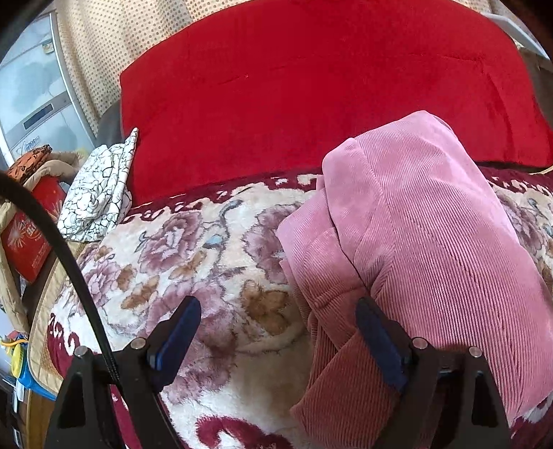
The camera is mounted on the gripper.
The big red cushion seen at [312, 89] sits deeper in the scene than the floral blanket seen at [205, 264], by 17.3 cm.
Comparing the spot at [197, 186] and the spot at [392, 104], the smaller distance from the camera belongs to the spot at [392, 104].
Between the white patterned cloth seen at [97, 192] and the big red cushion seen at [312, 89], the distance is 59.7 cm.
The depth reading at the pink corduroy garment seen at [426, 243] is 11.7 cm.
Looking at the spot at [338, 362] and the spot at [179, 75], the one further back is the spot at [179, 75].
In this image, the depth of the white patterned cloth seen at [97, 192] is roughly 44.3 cm.
